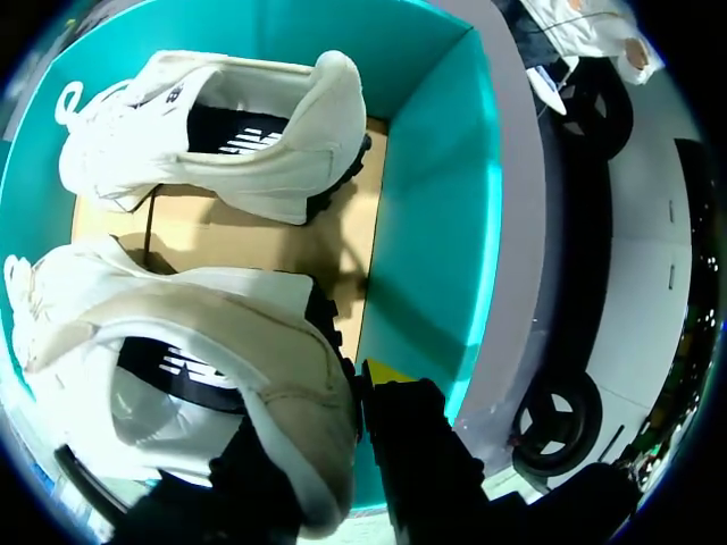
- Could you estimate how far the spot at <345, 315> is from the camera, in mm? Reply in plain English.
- In camera coordinates, the spot at <345, 315> has a depth of 210 mm.
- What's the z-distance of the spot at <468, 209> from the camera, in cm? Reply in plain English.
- Measured from the camera, the spot at <468, 209> is 9.5 cm away.
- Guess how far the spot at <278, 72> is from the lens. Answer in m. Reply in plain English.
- Along the camera's viewing axis, the spot at <278, 72> is 0.094 m out.
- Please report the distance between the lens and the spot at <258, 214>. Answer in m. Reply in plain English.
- The spot at <258, 214> appears at a camera distance of 0.174 m.
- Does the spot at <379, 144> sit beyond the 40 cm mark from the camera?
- no
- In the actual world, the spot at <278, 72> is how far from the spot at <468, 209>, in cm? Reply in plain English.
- The estimated distance from the spot at <468, 209> to the spot at <278, 72> is 12.5 cm.
